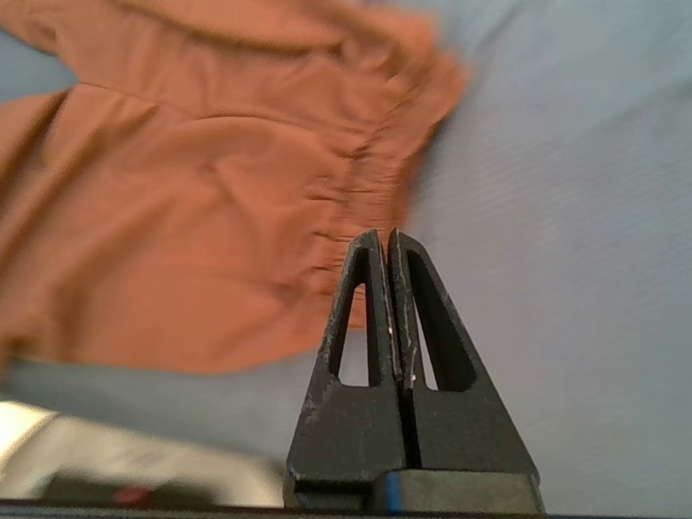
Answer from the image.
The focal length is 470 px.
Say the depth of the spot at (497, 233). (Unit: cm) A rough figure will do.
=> 37
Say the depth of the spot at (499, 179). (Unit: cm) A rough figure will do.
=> 37
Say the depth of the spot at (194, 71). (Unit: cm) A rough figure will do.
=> 40
